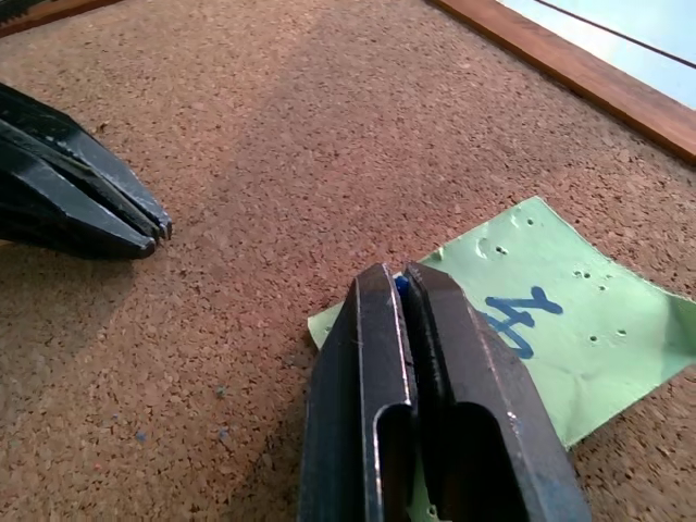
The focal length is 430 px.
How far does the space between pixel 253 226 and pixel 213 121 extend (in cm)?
5.3

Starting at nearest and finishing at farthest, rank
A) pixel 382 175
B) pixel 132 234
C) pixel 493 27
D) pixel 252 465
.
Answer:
1. pixel 252 465
2. pixel 132 234
3. pixel 382 175
4. pixel 493 27

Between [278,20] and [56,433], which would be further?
[278,20]

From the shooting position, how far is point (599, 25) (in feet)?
0.53

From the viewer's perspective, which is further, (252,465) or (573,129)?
(573,129)

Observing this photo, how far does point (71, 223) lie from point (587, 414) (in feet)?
0.40

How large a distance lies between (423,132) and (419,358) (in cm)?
9.0

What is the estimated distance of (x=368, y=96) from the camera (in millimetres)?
151

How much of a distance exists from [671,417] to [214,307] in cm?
10.3

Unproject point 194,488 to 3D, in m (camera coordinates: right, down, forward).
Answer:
(-0.030, 0.045, 0.084)

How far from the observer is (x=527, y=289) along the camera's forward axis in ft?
0.34

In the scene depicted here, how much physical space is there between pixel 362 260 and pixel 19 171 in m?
0.08

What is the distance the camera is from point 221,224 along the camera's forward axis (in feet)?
0.40

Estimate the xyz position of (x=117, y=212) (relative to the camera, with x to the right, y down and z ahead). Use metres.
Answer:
(-0.057, -0.012, 0.108)

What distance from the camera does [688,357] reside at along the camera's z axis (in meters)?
0.09

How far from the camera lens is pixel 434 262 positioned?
4.32 inches

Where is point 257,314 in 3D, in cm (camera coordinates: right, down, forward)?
(-2.1, 1.3, 10.5)

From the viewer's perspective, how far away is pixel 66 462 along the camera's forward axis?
8.8 centimetres

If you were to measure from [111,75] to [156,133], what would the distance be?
0.05m

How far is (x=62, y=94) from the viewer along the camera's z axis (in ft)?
0.54

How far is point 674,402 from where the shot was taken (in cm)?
8.6

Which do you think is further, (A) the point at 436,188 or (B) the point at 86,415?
(A) the point at 436,188

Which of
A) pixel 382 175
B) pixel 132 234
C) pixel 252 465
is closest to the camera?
pixel 252 465
